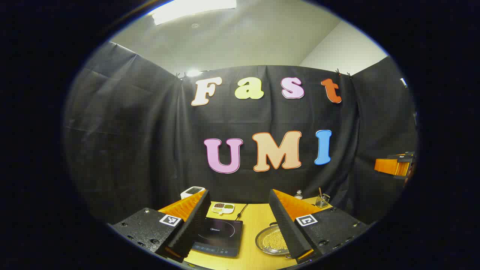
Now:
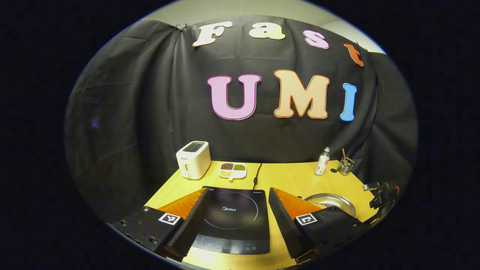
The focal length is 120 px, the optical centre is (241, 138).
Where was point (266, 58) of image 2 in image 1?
[247, 122]
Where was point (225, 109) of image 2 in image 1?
[217, 165]
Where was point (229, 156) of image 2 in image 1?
[222, 198]
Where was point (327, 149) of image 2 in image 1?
[299, 191]
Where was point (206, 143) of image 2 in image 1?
[203, 188]
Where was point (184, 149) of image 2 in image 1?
[186, 191]
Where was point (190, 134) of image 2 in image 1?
[191, 181]
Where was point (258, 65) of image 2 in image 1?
[241, 129]
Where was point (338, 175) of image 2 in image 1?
hidden
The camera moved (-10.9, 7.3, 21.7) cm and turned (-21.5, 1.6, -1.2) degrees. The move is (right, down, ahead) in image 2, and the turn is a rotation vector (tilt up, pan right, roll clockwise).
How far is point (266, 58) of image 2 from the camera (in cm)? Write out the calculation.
Match in image 1: (247, 122)
Lens distortion: too large to triangulate
Depth by eye ≈ 50.0 cm
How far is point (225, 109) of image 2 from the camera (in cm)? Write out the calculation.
Match in image 1: (217, 165)
Lens distortion: too large to triangulate
Depth by eye ≈ 64.1 cm
